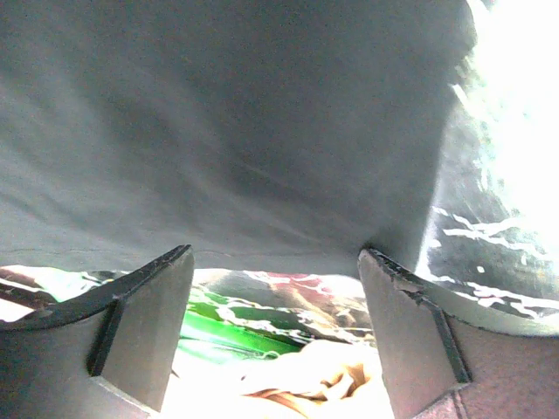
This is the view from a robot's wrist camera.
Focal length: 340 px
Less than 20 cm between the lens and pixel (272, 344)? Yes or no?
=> No
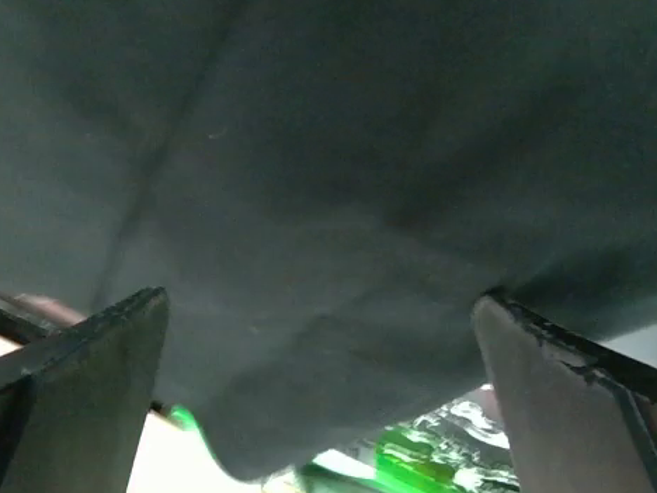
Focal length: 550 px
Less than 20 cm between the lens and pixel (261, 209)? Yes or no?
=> Yes
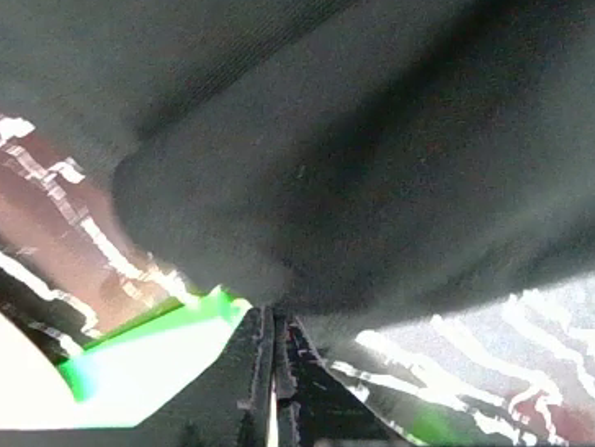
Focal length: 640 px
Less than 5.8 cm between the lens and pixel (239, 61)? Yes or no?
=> No
